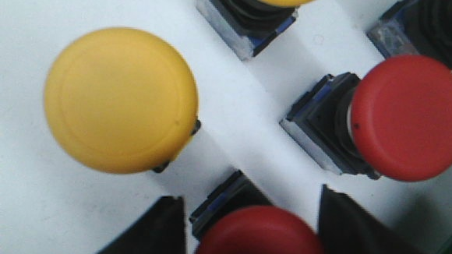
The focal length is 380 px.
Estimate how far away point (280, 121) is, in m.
0.180
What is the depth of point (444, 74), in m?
0.116
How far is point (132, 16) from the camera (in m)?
0.173
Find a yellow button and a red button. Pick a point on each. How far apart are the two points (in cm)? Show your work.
Yellow button: at (121, 93), depth ≈ 9.8 cm
Red button: at (409, 117), depth ≈ 11.4 cm
Gap in the image plane ≈ 8.0 cm
Depth gap = 11.4 − 9.8 = 1.6 cm
Total distance = √(gap in the image plane² + depth gap²) = √(8.0² + 1.6²) = 8.2 cm
